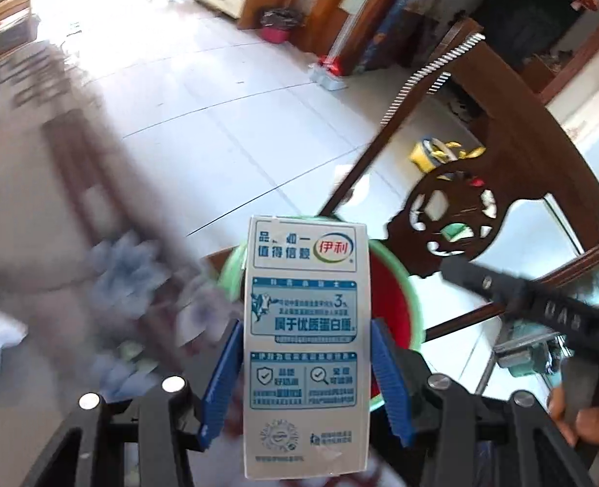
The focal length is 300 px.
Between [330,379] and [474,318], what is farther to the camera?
[474,318]

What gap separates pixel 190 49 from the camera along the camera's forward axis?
1.611m

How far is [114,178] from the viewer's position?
0.736 ft

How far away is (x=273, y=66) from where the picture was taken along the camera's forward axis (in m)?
1.765

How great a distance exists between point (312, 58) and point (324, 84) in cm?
41.8

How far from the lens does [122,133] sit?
112.6cm

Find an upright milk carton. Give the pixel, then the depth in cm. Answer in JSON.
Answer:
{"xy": [308, 343], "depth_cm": 11.0}

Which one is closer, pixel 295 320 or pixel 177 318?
pixel 295 320

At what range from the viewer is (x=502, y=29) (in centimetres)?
213.3

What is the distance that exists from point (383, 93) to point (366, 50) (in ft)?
1.251

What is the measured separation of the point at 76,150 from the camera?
0.221 m

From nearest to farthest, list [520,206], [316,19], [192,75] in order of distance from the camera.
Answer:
[520,206] < [192,75] < [316,19]

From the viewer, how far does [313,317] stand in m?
0.113

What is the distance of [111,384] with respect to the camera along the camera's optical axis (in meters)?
0.155

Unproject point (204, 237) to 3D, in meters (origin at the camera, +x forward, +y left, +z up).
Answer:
(1.045, 0.341, 0.022)

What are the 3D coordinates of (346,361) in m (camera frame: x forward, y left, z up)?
(0.111, -0.018, -0.047)

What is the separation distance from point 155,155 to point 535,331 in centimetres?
201.2

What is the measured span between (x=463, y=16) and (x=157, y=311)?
383.7 centimetres
